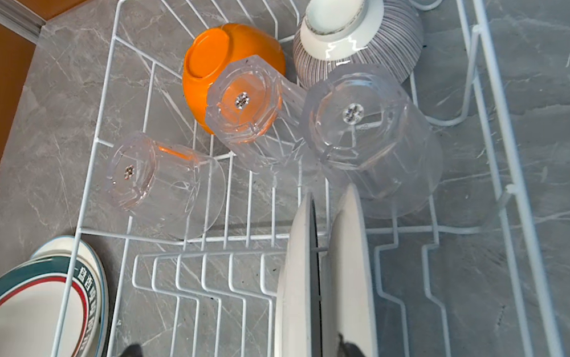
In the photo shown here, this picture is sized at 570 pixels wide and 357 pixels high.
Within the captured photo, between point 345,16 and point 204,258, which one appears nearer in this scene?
point 345,16

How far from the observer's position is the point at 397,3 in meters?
0.31

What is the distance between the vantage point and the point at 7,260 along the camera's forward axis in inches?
22.07

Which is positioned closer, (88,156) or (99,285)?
(99,285)

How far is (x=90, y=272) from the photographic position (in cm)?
44.2

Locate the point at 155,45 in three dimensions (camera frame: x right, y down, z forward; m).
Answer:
(-0.194, -0.184, 0.537)

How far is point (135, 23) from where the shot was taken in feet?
1.90

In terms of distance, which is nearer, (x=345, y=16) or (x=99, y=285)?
(x=345, y=16)

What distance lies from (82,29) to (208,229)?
1.662 ft

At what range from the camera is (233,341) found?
359 millimetres

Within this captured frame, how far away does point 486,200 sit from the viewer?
301mm

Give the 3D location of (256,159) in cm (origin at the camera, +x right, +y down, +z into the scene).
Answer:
(-2.4, -1.5, 29.9)

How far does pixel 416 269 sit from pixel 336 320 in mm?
163

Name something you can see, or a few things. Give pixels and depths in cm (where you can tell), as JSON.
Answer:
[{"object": "upside-down orange bowl", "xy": [225, 61]}, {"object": "ribbed white bowl", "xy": [356, 29], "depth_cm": 29.7}]

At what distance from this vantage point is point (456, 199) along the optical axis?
310 millimetres

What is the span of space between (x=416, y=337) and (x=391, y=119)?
158mm

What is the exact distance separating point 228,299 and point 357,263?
0.767ft

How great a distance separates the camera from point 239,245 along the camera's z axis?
0.38 m
